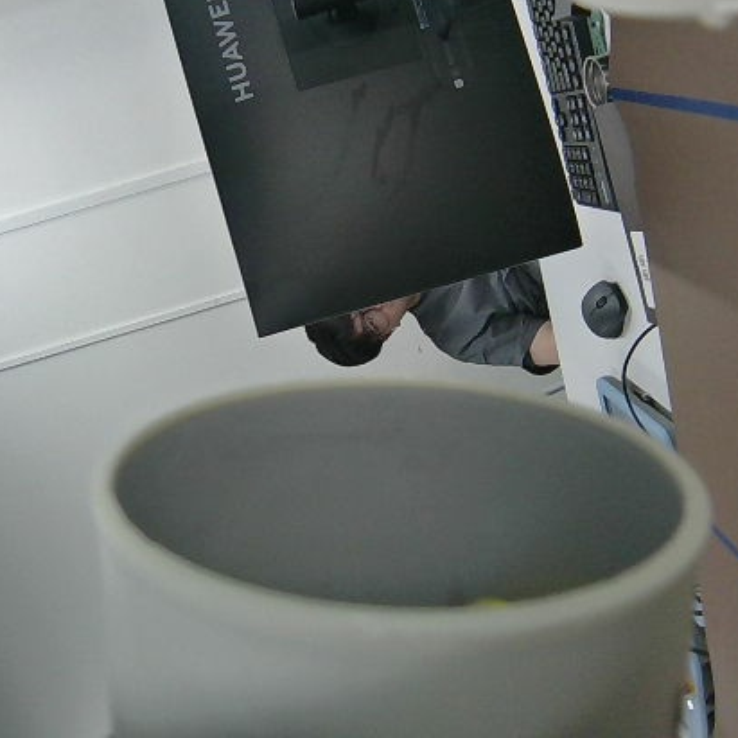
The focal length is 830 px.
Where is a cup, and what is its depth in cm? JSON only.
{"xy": [399, 559], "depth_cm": 15.6}
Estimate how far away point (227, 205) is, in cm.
76.9
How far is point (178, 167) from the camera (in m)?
2.572
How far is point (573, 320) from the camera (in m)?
1.355
